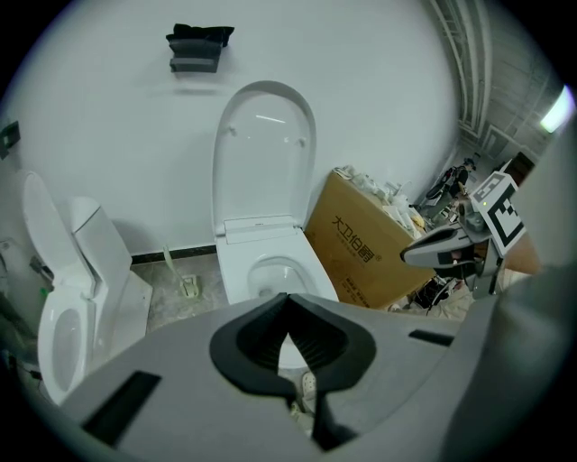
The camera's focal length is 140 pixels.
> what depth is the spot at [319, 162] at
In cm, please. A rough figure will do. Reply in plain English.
Around 77 cm.
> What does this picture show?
A fisheye view from a gripper shows two white toilets against a white wall, with a large cardboard box and another handheld gripper or robot device on the right.
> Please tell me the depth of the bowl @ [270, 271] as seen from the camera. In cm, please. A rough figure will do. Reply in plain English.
Around 63 cm.
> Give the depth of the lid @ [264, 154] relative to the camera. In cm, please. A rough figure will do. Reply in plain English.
Its depth is about 44 cm.
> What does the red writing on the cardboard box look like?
The writing is black, not red.
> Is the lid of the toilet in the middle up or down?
The lid of the middle toilet is up.
